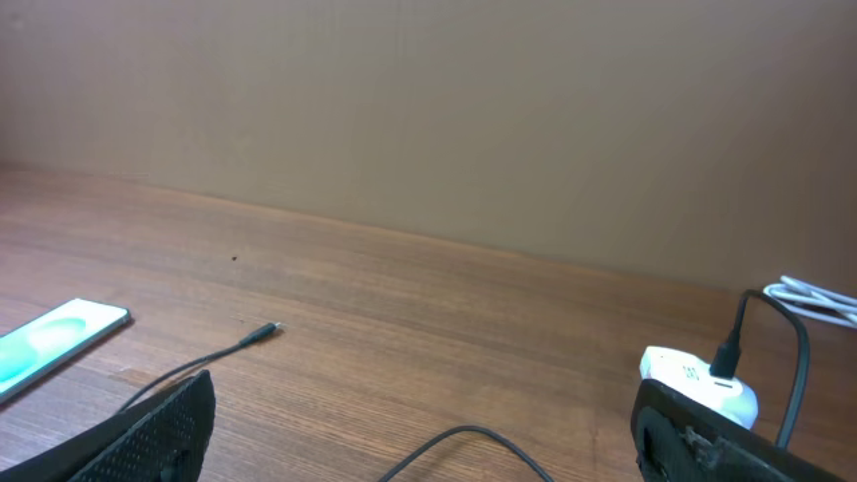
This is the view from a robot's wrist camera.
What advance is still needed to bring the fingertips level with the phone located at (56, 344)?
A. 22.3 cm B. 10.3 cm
A. 22.3 cm
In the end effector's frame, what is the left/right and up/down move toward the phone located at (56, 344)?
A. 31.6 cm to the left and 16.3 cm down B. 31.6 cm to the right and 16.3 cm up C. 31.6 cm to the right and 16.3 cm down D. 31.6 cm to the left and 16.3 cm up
A. 31.6 cm to the left and 16.3 cm down
